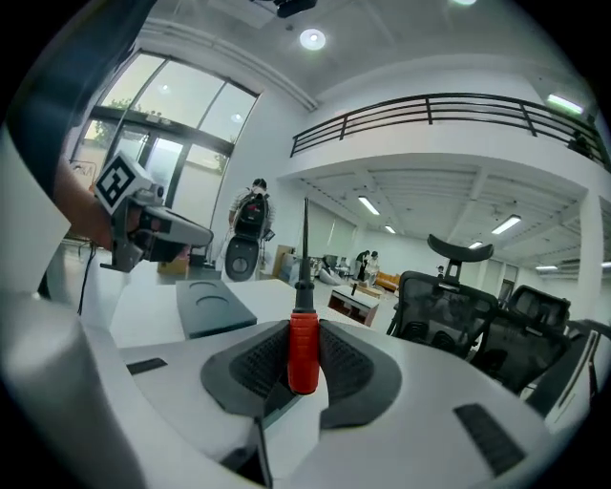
Pixel (189, 165) lies at roughly two hundred sixteen centimetres from the camera.
Looking through the camera, pixel (422, 329) is about sixty centimetres away.
The depth of pixel (266, 169) minus the depth of pixel (198, 307) comes out to two hundred seventy-five centimetres.
The direct distance between pixel (422, 329) and pixel (266, 169) works out to three hundred sixty-eight centimetres.
The additional distance from the camera to pixel (280, 263), beyond pixel (214, 163), is one hundred fifty centimetres.
Pixel (283, 142) lies at roughly three hundred six centimetres from the camera.
